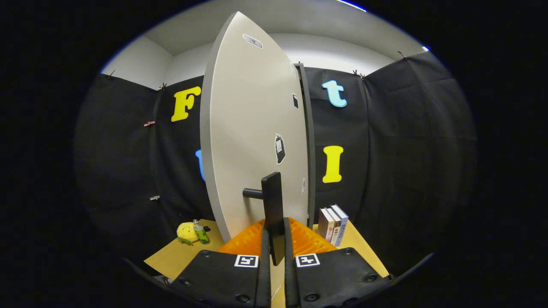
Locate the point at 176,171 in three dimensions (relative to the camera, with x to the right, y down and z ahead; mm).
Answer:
(-741, 99, 840)

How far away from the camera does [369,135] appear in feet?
3.022

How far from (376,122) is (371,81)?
410 mm

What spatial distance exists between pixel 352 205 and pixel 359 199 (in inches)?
3.46

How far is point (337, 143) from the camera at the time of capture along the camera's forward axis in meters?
0.940

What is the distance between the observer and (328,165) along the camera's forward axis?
963mm

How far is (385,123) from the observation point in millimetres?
770

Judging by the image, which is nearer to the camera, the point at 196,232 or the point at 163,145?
the point at 196,232

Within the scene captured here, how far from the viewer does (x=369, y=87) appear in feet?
2.694

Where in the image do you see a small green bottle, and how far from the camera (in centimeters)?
[200, 233], 59.9 centimeters

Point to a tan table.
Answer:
(180,256)

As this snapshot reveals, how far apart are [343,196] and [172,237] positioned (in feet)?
5.176

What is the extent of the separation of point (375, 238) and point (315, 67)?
1741 millimetres

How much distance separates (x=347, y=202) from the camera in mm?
996

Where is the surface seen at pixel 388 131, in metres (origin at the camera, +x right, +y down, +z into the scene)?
(0.805, -0.236, 0.756)

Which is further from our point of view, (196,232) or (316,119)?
(316,119)

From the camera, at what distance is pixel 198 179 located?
0.883 meters

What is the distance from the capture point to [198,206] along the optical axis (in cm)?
88.9

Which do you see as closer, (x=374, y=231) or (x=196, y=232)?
(x=196, y=232)

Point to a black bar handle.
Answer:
(272, 201)
